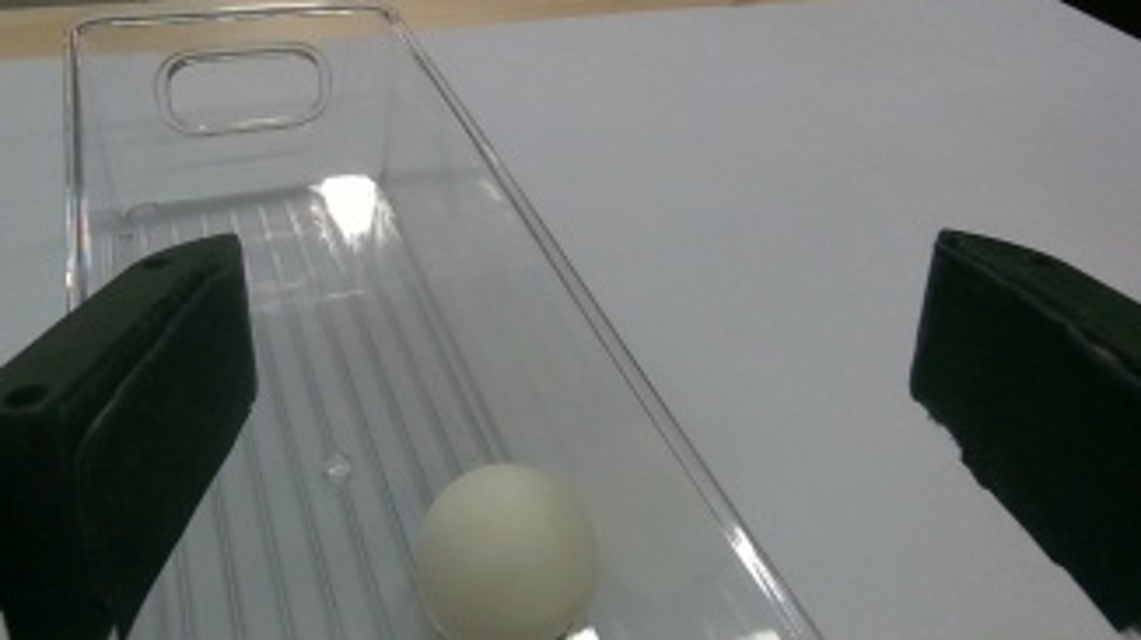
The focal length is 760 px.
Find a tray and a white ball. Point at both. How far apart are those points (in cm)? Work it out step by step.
Tray: at (467, 145), depth ≈ 21.0 cm
White ball: at (505, 540), depth ≈ 15.8 cm
Gap in the image plane ≈ 8.8 cm
Depth gap = 21.0 − 15.8 = 5.2 cm
Straight-line distance = √(gap in the image plane² + depth gap²) = √(8.8² + 5.2²) = 10.2 cm
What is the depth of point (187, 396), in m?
0.08
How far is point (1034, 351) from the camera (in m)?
0.07
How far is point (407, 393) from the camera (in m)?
0.23
